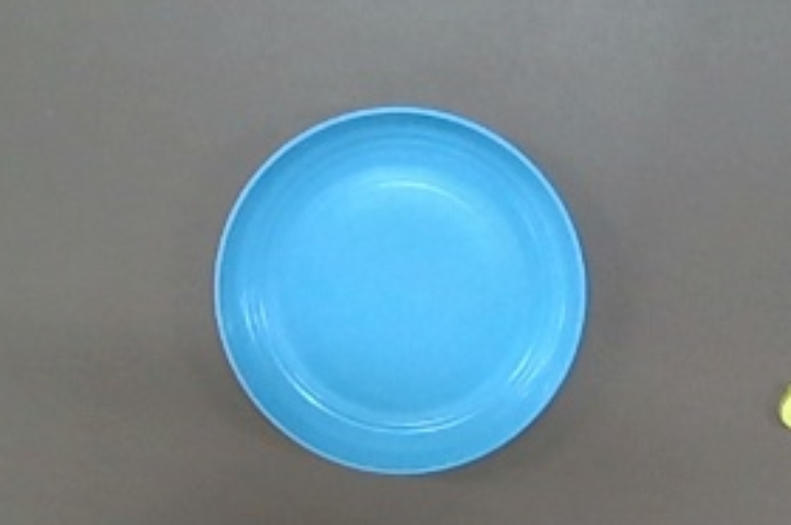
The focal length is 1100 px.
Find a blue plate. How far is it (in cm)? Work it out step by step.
Position in the image: (402, 278)
Edge pixels: (216, 290), (583, 290)
Size in pixels = 583 − 216 = 367 px
Real size ≈ 19.6 cm
Depth = focal length × real size / size in pixels = 1100 × 19.6 / 367 = 58.7 cm
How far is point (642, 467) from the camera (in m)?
0.624
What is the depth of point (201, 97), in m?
0.588
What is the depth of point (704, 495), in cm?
62.6
